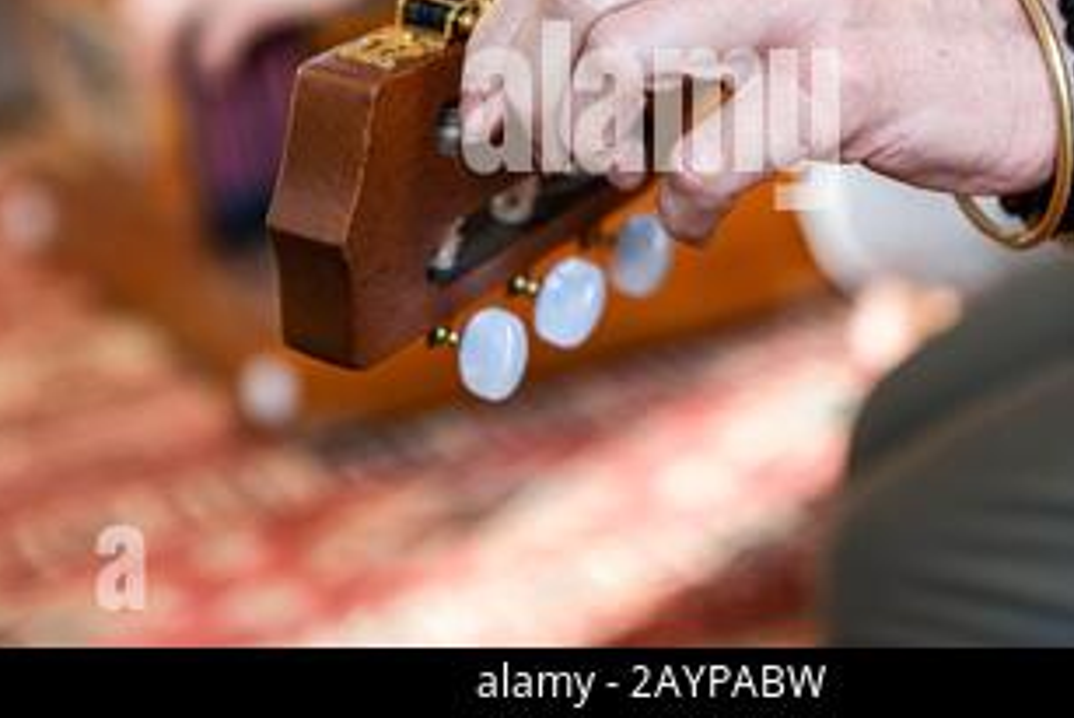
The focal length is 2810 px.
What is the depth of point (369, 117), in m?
0.563
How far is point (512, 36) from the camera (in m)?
0.572
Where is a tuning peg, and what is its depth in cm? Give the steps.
Location: (488, 351)
Edges: (474, 316), (509, 394)
Size in pixels = √((509 - 474)² + (394 - 316)²) = 85 px
Physical size ≈ 1.8 cm
Depth = focal length · physical size / size in pixels = 2810 · 1.8 / 85 = 59.5 cm
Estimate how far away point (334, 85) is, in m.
0.565
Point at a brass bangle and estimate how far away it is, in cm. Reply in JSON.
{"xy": [1061, 110], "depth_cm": 60.5}
